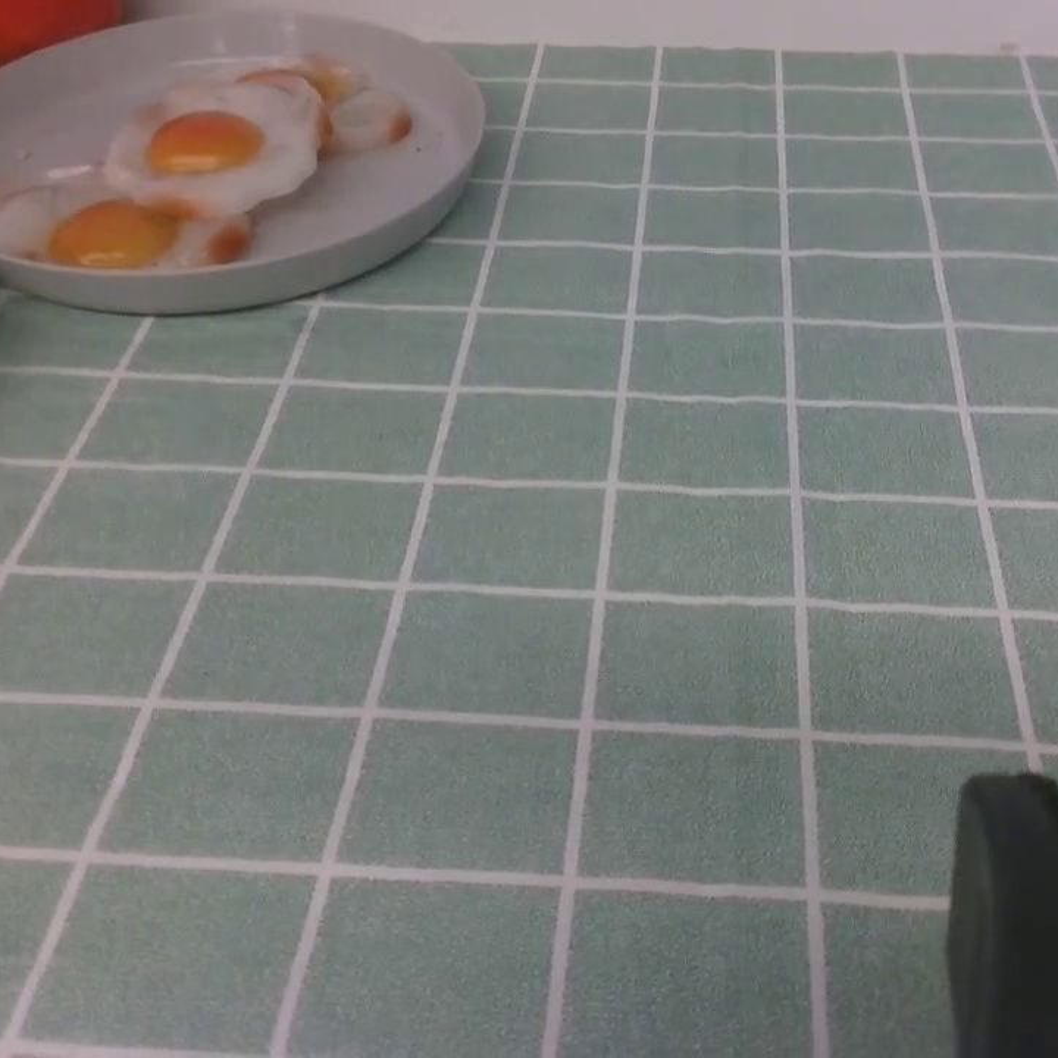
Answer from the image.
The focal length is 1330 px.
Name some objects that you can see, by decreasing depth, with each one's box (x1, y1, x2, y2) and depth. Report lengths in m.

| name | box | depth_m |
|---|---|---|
| fried egg | [238, 56, 413, 157] | 0.479 |
| fried egg | [103, 78, 331, 219] | 0.435 |

